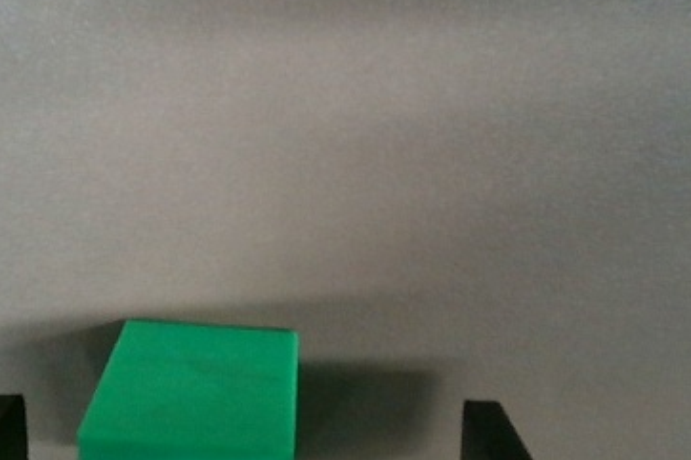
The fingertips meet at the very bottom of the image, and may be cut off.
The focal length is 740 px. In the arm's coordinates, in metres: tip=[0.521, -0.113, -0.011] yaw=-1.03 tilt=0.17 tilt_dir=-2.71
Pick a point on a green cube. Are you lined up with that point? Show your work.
Green cube: at (191, 457)
Going straight down, the gripper lands at: (245, 446)
Error right in the picture ≈ -0.004 m
Error up in the picture ≈ 0.028 m
Picture right, in the arm's axes = (cos(yaw), sin(yaw)) = (cos(-1.03), sin(-1.03)) = (0.515, -0.857)
Picture up, in the arm's axes = (-sin(yaw), cos(yaw)) = (0.857, 0.515)
Move = error right × picture right + error up × picture up = -0.004 × (0.515, -0.857) + 0.028 × (0.857, 0.515) = (0.022, 0.018) m
Goal = tip + move = (0.521, -0.113) + (0.022, 0.018) = (0.543, -0.095) m
Length of the move = √(0.022² + 0.018²) = 0.028 m
Lined up (within 0.02 m)? 0.028 ≥ 0.02, so no
